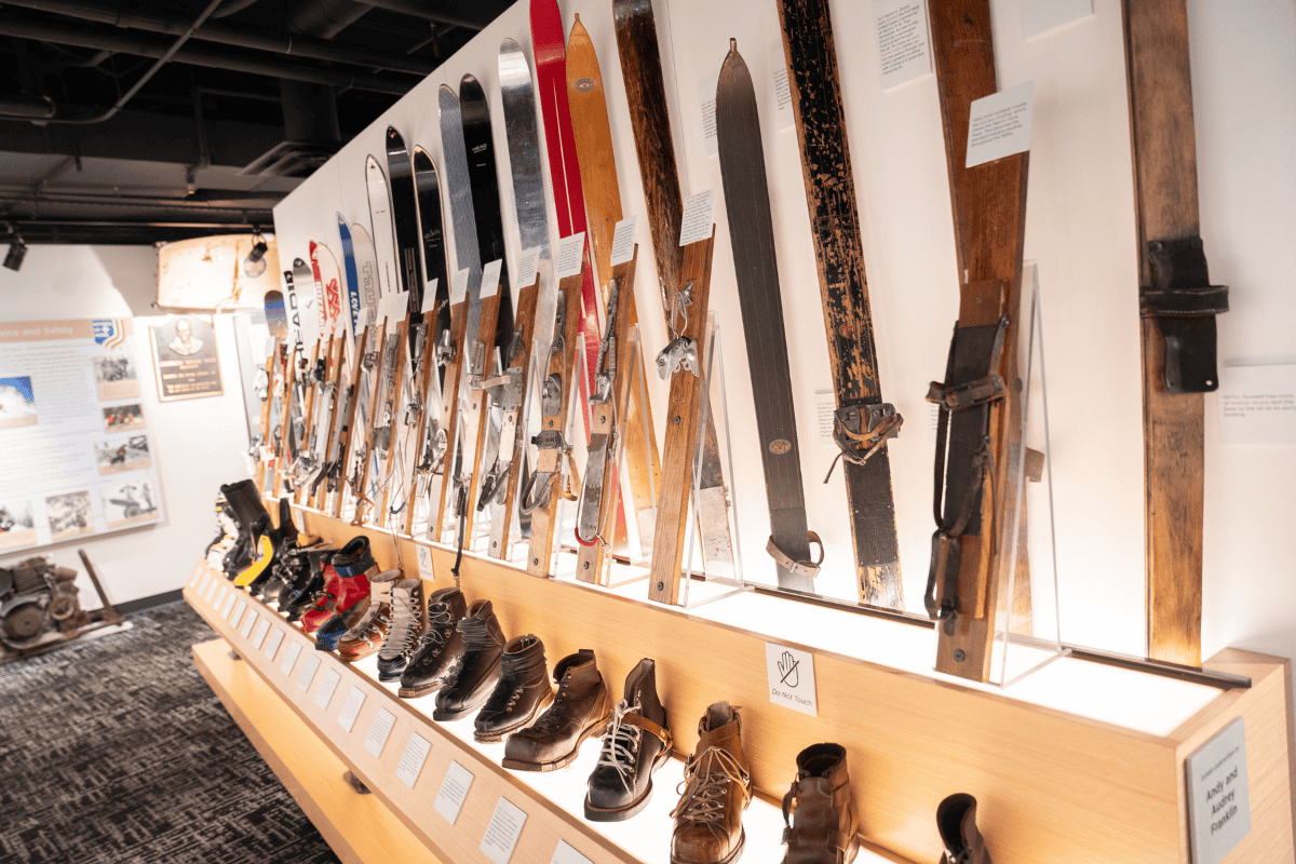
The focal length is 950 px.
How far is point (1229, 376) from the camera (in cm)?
115.6
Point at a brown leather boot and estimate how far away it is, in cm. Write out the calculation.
Pixel: (563, 718)
Opposite edges: (525, 770), (597, 666)
Apparent size = √((597 − 525)² + (770 − 666)²) = 126 px
True size ≈ 21.8 cm
Distance = focal length × true size / apparent size = 950 × 21.8 / 126 = 164.4 cm
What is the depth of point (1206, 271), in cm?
114.3
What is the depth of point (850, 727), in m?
1.299
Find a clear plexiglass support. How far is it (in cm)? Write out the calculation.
Pixel: (1033, 541)
Opposite edges: (1022, 677), (1033, 266)
Apparent size = √((1033 − 1022)² + (677 − 266)²) = 411 px
True size ≈ 57.6 cm
Distance = focal length × true size / apparent size = 950 × 57.6 / 411 = 133.1 cm
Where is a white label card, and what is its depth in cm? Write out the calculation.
Pixel: (1000, 124)
Opposite edges: (970, 167), (1030, 82)
Apparent size = √((1030 − 970)² + (167 − 82)²) = 104 px
True size ≈ 13.7 cm
Distance = focal length × true size / apparent size = 950 × 13.7 / 104 = 125.1 cm
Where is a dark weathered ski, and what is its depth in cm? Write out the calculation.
Pixel: (763, 319)
Opposite edges: (731, 39), (797, 586)
Apparent size = √((797 − 731)² + (586 − 39)²) = 551 px
True size ≈ 96.2 cm
Distance = focal length × true size / apparent size = 950 × 96.2 / 551 = 165.9 cm
